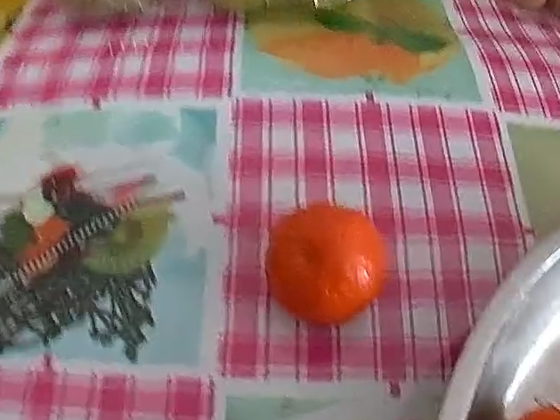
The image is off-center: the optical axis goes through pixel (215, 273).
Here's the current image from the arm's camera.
Q: Assuming the axes x right, y down, z forward, what is the location of the tangerine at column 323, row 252 in centimeters relative to the camera?
A: (3.3, -1.1, 16.3)
